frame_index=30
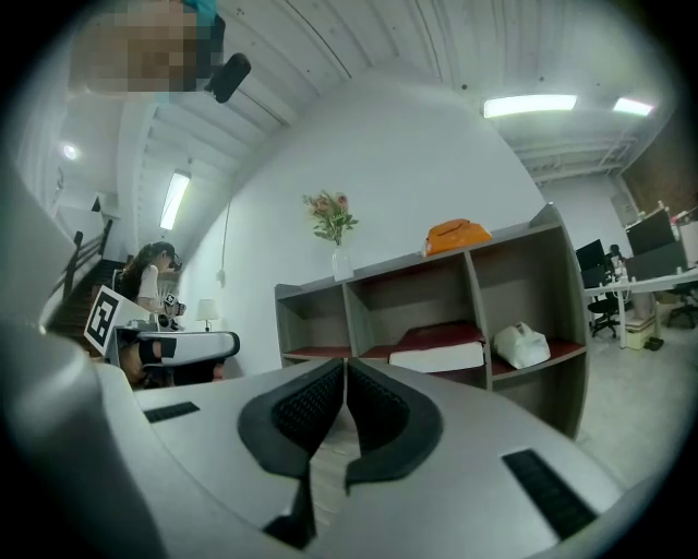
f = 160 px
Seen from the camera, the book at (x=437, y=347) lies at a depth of 0.234 m.
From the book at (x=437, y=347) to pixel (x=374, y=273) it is 0.233 m.
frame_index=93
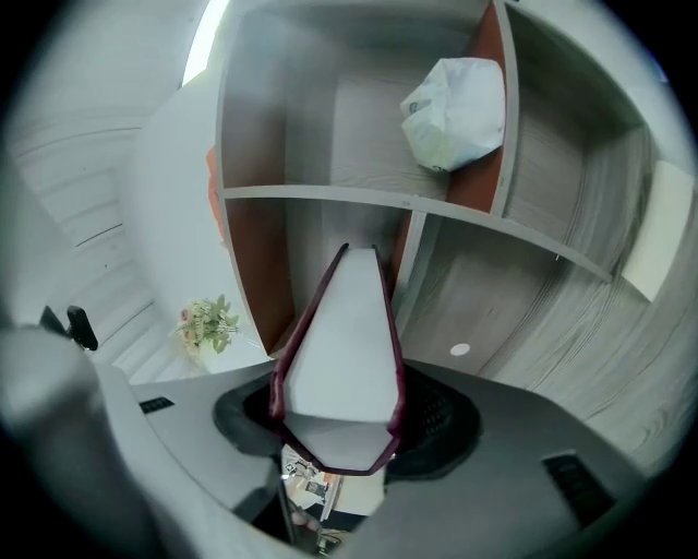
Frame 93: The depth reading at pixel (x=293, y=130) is 0.216 m.
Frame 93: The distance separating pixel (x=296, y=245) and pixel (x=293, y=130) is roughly 0.209 m.
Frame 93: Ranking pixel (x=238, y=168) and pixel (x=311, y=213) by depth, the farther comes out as pixel (x=311, y=213).
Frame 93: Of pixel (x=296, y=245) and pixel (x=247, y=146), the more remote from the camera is pixel (x=296, y=245).
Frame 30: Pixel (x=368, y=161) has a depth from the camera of 0.644 m.
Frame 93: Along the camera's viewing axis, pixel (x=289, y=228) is 0.301 m out.
